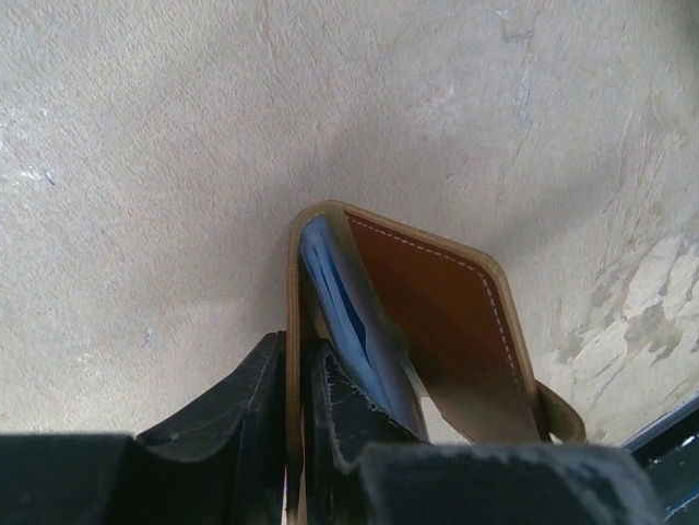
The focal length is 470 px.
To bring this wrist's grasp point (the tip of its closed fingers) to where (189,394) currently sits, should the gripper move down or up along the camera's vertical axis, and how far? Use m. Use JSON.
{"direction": "down", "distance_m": 0.023}

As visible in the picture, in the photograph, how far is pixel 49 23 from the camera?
0.361 ft

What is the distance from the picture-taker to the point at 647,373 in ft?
0.881

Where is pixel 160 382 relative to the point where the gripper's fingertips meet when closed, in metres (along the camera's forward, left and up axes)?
(0.015, 0.051, -0.017)

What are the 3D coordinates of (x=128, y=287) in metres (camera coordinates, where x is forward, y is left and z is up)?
(0.144, 0.070, -0.008)

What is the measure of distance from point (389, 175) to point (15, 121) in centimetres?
10.9

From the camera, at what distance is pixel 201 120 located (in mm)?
132

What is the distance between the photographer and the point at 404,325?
0.153 metres

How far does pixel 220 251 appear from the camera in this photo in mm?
150

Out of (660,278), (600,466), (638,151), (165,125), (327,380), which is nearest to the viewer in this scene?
(600,466)

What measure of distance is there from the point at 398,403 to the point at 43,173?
0.119 metres

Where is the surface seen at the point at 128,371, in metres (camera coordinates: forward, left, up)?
(0.156, 0.076, -0.037)

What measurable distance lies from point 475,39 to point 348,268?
82mm

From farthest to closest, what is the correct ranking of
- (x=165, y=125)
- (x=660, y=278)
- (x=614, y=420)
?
(x=614, y=420)
(x=660, y=278)
(x=165, y=125)

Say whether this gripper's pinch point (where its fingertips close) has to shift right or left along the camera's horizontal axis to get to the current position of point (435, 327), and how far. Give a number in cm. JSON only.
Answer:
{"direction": "right", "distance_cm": 4.1}

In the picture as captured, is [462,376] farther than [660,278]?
No

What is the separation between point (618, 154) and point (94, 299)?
0.656ft

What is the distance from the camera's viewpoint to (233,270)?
155 mm

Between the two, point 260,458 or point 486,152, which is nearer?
point 260,458

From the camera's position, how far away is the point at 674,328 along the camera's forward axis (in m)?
0.258

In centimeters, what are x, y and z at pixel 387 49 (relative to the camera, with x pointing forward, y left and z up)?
(14.2, -1.1, 6.4)

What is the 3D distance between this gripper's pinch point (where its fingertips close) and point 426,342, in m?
0.040

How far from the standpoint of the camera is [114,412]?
0.161 meters

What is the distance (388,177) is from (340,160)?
0.019 m

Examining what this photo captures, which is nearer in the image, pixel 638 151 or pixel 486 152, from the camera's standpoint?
pixel 486 152

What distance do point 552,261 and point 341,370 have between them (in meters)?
0.132

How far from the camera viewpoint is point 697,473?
1.092 feet
